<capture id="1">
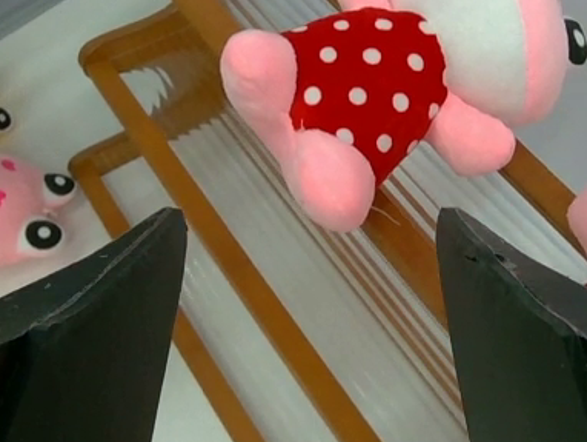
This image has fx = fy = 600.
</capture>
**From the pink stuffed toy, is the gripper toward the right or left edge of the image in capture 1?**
Left.

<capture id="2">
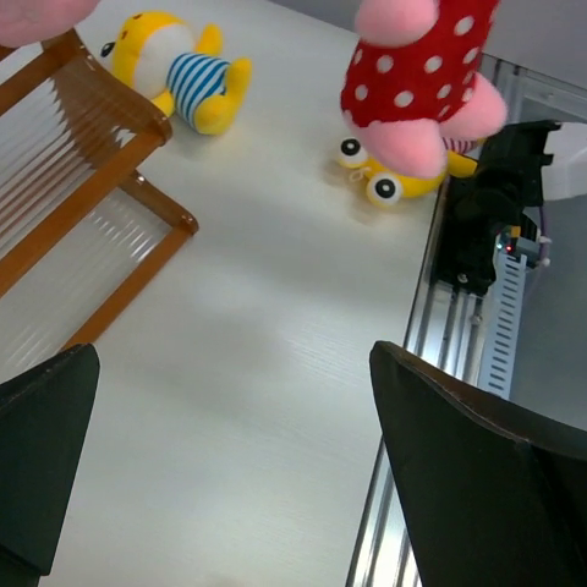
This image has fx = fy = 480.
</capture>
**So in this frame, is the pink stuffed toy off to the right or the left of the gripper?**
Left.

